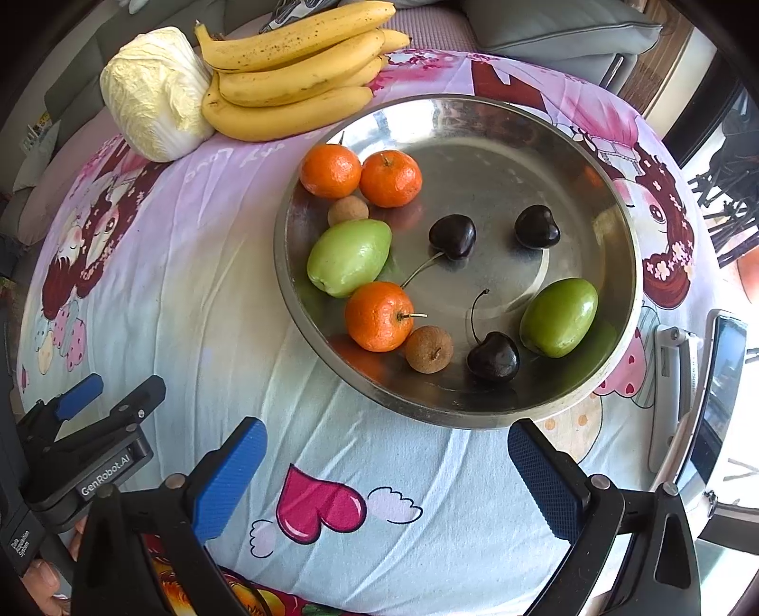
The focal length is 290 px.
Input: Can I get the width of the green fruit @ <351, 253>, in cm? Answer in a sentence.
Output: The green fruit @ <351, 253> is roughly 3.9 cm across.
Input: Of the green fruit @ <351, 253> and the steel bowl @ <488, 161>, which lies nearer to the camera? Answer in a sentence.
Output: In this photo, of the green fruit @ <351, 253> and the steel bowl @ <488, 161>, the one closer to the camera is the green fruit.
Input: How much distance separates the camera from the cartoon-printed cloth @ <367, 508>, in cm? Answer in a sentence.
Output: From where the picture was taken, the cartoon-printed cloth @ <367, 508> is about 14.4 cm away.
